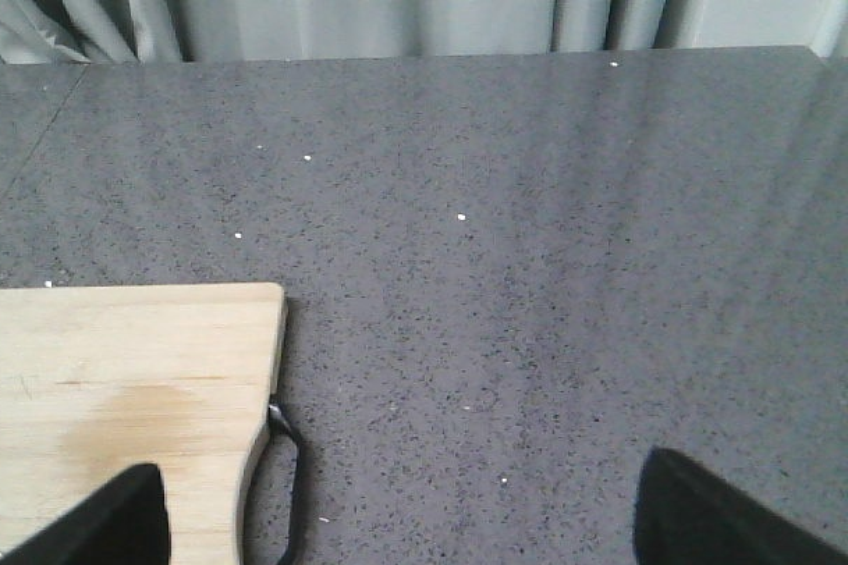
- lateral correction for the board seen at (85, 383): left
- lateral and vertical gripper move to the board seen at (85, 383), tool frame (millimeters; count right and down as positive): -162, 83
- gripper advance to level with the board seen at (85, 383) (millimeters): 222
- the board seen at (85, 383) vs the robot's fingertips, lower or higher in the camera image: higher
